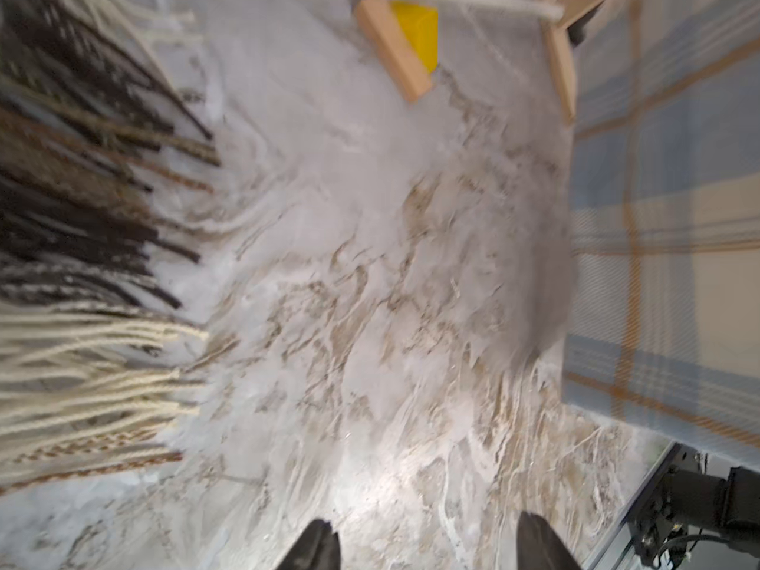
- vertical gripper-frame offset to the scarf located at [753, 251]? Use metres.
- up by 0.023 m
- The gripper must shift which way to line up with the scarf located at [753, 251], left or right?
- right
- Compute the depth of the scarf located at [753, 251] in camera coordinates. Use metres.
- 0.202 m
